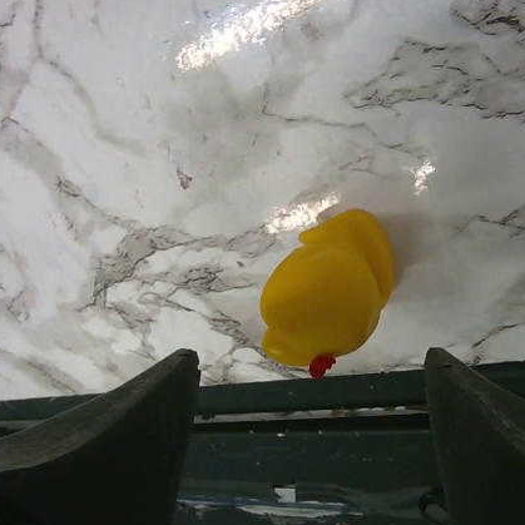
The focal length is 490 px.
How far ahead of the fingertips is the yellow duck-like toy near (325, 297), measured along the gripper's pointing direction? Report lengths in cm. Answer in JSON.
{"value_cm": 1.6}
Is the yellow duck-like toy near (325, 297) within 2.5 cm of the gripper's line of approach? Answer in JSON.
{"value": true}
